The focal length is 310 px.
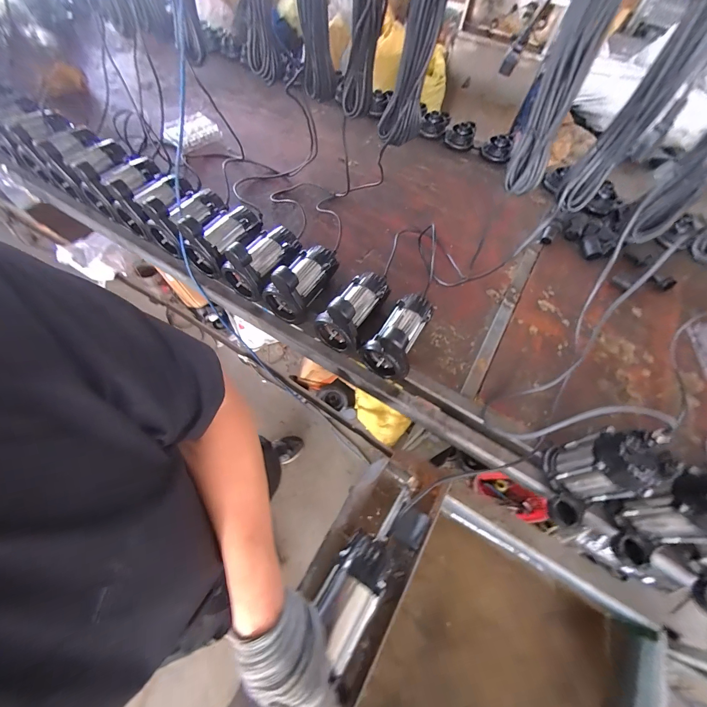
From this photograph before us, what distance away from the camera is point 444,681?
0.57 m

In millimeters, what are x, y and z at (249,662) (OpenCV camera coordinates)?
(-103, 307, 312)

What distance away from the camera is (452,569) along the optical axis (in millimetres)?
663

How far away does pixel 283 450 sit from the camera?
51.88 inches

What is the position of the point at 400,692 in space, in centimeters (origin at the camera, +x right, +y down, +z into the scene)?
(8.5, 61.8, 57.2)

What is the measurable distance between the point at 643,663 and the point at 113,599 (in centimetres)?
85.1

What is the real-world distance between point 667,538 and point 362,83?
104.4cm

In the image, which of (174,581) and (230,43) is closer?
(174,581)

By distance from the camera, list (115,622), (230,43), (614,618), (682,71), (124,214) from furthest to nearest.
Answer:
(230,43) → (124,214) → (614,618) → (682,71) → (115,622)

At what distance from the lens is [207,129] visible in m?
1.15

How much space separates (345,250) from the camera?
0.96 m

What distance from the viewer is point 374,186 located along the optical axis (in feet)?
3.31

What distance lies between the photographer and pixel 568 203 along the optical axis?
1.787 feet

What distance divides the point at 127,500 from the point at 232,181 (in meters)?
1.08

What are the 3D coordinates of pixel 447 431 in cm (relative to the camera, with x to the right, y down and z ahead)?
(21.0, 17.5, 70.0)

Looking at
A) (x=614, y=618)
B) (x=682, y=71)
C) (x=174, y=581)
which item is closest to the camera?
(x=174, y=581)

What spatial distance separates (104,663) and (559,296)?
1097 millimetres

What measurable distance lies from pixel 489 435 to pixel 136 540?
26.33 inches

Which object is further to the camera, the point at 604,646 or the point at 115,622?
the point at 604,646

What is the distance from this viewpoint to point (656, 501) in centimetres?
55.8

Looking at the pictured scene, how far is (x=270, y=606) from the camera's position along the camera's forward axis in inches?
13.07

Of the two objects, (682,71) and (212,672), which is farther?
(212,672)

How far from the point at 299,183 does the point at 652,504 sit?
46.99 inches
